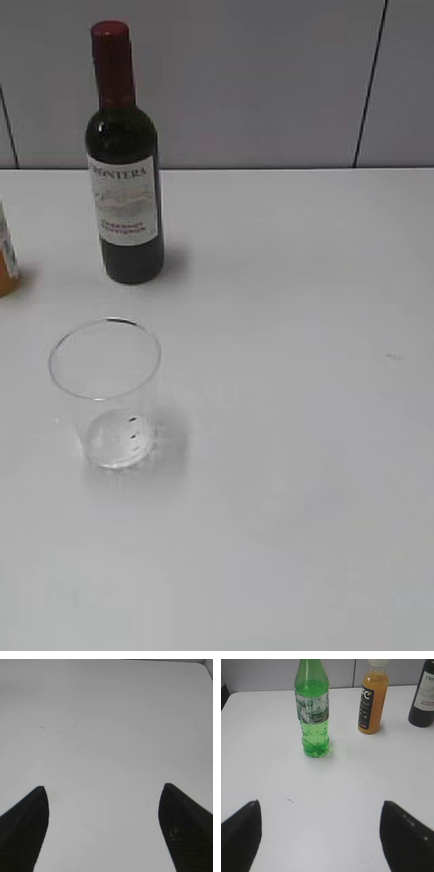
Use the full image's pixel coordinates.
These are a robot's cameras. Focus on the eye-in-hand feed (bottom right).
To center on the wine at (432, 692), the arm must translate right.
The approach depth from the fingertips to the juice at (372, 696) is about 343 millimeters.
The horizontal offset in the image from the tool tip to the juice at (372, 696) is 105 millimeters right.
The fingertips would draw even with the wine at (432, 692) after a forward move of 361 millimeters.
